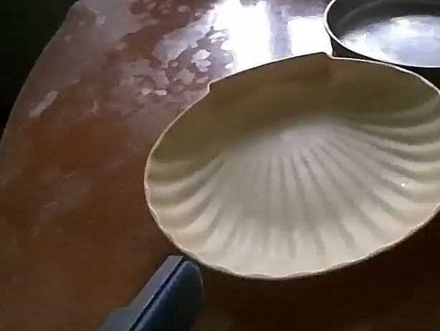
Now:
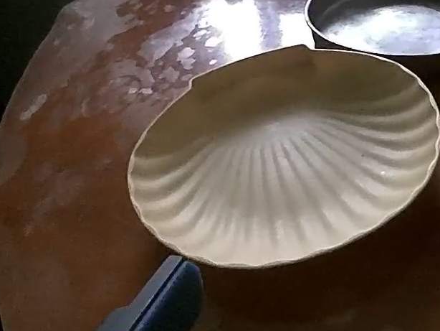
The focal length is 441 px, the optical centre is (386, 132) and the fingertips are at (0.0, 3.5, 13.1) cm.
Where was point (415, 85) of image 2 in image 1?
[436, 98]
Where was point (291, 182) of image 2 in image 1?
[309, 192]
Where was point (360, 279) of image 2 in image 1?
[377, 294]
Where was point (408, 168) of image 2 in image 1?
[429, 181]
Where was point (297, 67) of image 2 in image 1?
[315, 75]
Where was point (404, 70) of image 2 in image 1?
[425, 82]
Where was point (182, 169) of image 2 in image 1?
[197, 175]
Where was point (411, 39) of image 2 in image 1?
[429, 50]
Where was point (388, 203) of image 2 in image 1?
[409, 217]
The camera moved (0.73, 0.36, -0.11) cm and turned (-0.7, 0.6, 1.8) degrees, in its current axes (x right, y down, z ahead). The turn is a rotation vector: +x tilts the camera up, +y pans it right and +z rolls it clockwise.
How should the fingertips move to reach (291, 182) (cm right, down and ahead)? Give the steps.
Match in image 1: (309, 192)
Lens distortion: too large to triangulate
Estimated depth ≈ 21.0 cm
Right of the camera = (x − centre x) × depth / focal length = (291 − 386) × 21.0 / 441 = -4.5 cm
Down from the camera = (y − centre y) × depth / focal length = (182 − 132) × 21.0 / 441 = 2.4 cm
Offset = (right, down, depth) − fingertips = (-4.5, 2.4, 21.0) − (0.0, 3.5, 13.1) = (-4.5, -1.1, 7.9) cm
Between the fingers? no
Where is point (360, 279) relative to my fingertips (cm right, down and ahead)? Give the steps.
Match in image 1: (377, 294)
Lens distortion: too large to triangulate
Estimated depth ≈ 17.9 cm
Right of the camera ≈ -1.1 cm
Down from the camera ≈ 6.2 cm
Offset = (right, down, depth) − fingertips = (-1.1, 6.2, 17.9) − (0.0, 3.5, 13.1) = (-1.1, 2.7, 4.8) cm
Between the fingers? no
